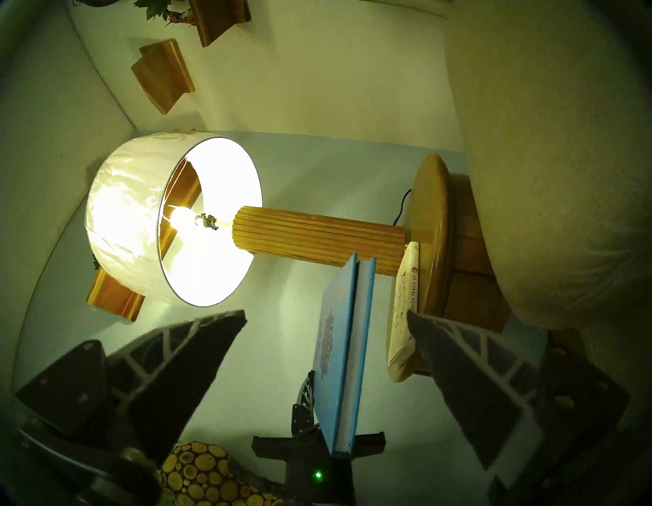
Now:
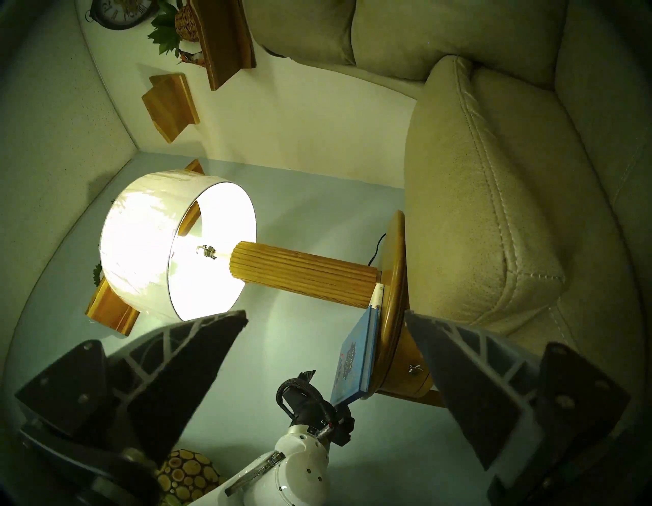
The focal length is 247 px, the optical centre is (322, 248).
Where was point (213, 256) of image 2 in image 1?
[214, 226]
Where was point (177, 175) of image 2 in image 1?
[166, 135]
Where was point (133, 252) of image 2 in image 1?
[119, 224]
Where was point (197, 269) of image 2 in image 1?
[203, 244]
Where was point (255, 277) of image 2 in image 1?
[263, 245]
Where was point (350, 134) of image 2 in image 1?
[360, 86]
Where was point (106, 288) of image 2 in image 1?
[105, 272]
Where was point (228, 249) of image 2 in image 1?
[230, 217]
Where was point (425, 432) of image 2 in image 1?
hidden
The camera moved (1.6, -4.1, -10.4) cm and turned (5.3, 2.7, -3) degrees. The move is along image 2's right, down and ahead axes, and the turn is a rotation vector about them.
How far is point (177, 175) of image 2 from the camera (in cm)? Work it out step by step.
Same point in image 1: (166, 135)
Lens distortion: too large to triangulate
Depth by eye ~ 67.5 cm
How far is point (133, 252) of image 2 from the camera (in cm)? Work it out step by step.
Same point in image 1: (119, 224)
Lens distortion: too large to triangulate
Depth by eye ~ 54.8 cm
